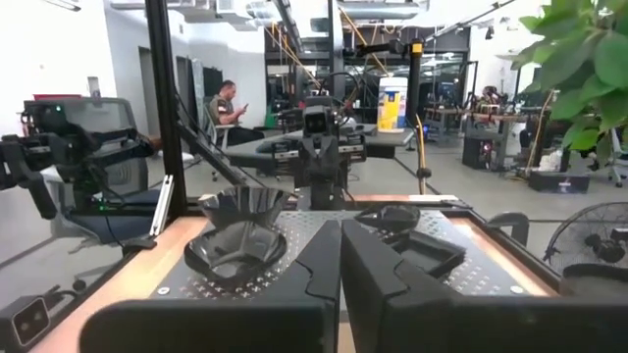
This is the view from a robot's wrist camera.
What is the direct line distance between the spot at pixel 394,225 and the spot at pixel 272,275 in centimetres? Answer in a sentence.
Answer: That's roughly 15.5 cm.
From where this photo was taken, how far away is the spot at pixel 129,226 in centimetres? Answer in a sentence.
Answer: It's about 90.7 cm away.
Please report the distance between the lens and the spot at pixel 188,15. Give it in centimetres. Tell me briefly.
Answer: Roughly 536.2 cm from the viewpoint.
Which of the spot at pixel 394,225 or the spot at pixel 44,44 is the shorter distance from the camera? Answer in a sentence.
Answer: Pretty sure it's the spot at pixel 394,225.
